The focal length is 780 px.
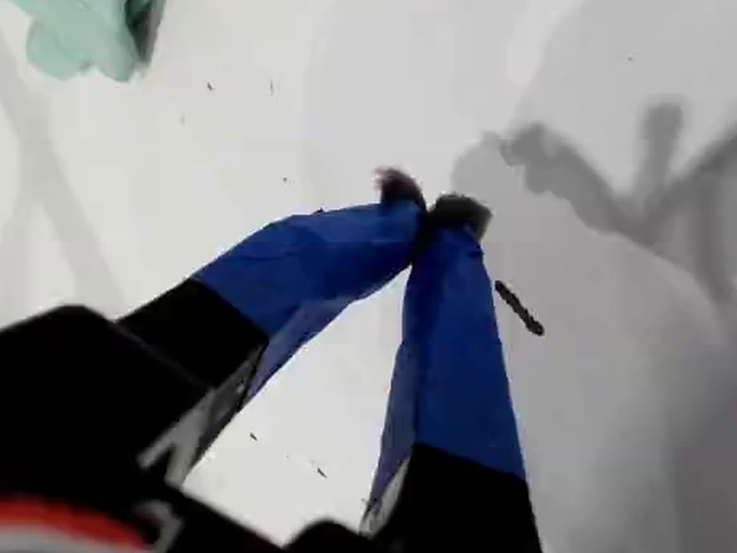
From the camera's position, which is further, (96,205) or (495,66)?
(96,205)

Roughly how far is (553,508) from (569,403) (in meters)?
0.028

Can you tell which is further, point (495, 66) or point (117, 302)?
point (117, 302)

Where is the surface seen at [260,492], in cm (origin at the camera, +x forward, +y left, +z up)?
(28.3, 3.8, -7.8)

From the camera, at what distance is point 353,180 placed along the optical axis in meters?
0.231

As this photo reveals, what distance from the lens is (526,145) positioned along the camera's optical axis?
185 mm

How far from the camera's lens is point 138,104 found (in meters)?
0.316

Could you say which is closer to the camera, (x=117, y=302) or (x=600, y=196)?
(x=600, y=196)

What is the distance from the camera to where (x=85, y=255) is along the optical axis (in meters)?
0.368

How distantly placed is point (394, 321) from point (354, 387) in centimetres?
2.9

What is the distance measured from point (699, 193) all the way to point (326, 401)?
137mm

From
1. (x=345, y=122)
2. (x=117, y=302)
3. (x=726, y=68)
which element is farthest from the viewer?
(x=117, y=302)

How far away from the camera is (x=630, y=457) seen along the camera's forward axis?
0.571 ft

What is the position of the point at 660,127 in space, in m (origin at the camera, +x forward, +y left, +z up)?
(0.160, -0.060, 0.031)

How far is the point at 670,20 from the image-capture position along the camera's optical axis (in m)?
0.156

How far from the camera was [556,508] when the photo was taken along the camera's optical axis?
190mm

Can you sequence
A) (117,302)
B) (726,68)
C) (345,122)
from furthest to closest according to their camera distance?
(117,302) → (345,122) → (726,68)

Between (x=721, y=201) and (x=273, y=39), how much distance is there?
152 mm

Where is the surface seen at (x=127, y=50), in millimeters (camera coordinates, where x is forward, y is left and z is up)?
(305, 90, 85)

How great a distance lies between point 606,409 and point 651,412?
0.037ft

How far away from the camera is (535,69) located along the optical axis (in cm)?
18.1

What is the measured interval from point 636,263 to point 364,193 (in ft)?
0.286

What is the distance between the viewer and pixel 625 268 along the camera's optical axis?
0.557 feet
